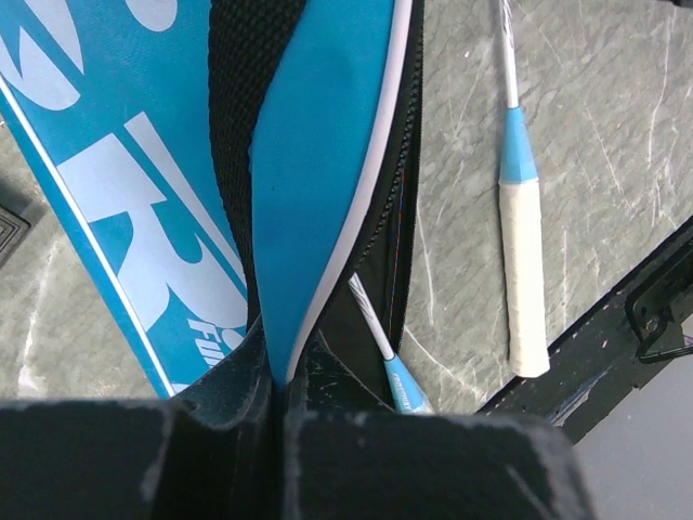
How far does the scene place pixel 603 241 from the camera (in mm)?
404

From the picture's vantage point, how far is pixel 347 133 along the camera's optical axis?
0.263 ft

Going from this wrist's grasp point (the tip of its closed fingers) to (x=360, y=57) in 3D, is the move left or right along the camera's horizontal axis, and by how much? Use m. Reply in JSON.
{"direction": "right", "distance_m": 0.019}

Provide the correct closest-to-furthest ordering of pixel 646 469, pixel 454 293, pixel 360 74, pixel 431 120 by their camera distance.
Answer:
pixel 360 74 → pixel 431 120 → pixel 454 293 → pixel 646 469

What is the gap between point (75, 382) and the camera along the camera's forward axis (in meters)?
0.256

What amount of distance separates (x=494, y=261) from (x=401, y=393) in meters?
0.123

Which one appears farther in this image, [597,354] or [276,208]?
[597,354]

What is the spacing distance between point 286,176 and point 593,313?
0.419 metres

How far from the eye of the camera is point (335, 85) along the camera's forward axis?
0.080 m

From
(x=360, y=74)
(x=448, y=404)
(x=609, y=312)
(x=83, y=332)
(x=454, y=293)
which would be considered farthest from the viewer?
(x=609, y=312)

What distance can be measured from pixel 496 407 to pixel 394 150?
38.1cm

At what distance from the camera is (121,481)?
0.098 feet

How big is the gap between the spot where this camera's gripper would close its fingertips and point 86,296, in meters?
0.158

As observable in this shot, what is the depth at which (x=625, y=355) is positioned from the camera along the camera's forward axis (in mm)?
459

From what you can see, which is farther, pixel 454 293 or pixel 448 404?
pixel 448 404

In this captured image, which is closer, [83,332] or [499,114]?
[83,332]

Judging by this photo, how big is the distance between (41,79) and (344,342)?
0.211 metres

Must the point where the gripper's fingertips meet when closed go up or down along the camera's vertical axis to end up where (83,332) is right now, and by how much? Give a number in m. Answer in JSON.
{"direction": "down", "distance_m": 0.022}

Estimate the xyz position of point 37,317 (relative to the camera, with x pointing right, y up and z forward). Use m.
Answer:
(-0.166, -0.031, 0.238)

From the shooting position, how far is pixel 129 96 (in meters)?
0.203

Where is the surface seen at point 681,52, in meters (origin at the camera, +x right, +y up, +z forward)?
(0.256, 0.159, 0.376)

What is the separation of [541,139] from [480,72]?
0.242 feet

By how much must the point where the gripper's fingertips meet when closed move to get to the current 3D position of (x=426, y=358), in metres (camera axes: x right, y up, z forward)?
(0.077, -0.056, 0.212)

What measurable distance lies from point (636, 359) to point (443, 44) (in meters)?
0.361

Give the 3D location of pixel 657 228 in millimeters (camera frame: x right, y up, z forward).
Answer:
(272, 28, 427)

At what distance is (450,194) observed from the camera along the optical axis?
0.325 metres

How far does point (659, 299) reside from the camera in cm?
44.2
